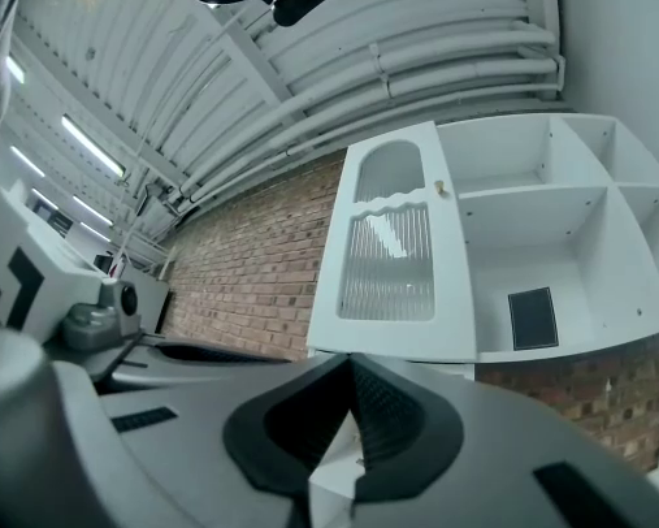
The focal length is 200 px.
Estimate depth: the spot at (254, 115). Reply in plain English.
1.4m.
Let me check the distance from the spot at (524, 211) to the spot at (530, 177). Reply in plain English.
Estimated: 0.4m.
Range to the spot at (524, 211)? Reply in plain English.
I'd say 0.3m.
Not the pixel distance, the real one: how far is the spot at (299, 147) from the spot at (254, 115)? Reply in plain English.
Close to 0.7m.
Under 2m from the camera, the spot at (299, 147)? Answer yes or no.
Yes
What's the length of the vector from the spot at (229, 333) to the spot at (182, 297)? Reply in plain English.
About 1.0m, straight-line.
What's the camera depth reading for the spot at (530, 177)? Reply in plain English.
The camera is 0.4m from the spot at (530, 177).
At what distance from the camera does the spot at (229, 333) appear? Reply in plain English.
It's roughly 1.0m from the lens.
